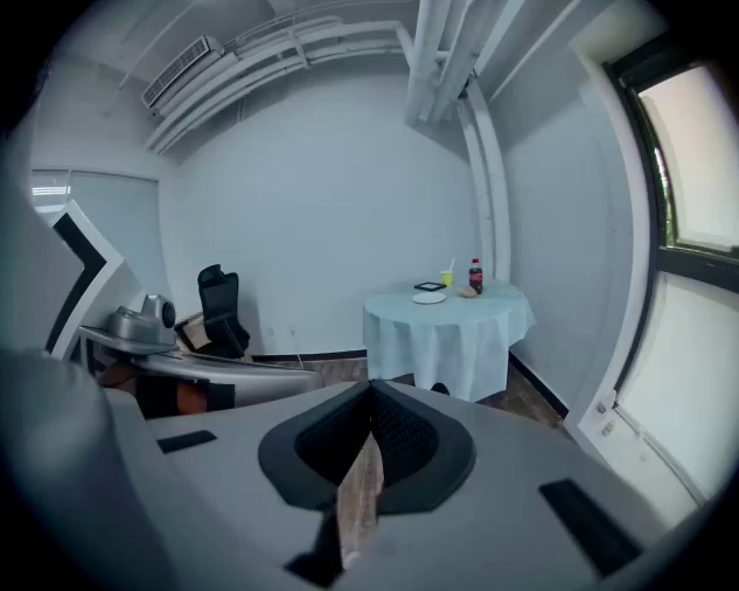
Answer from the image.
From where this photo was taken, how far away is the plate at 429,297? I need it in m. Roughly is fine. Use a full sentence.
Seen from the camera, the plate at 429,297 lies at a depth of 0.8 meters.

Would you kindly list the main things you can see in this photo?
Table, tablecloth, bottle, plate, yellow cup, black square item, office chair, pipes, window

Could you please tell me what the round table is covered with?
A pale blue tablecloth

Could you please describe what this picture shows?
A wide-angle view from a gripper shows a pale-walled room with a cloth-covered round table holding a few items, a black office chair, overhead pipes and a window on the right.

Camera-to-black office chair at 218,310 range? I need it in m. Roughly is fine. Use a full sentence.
The picture puts the black office chair at 218,310 at a depth of 1.3 meters.

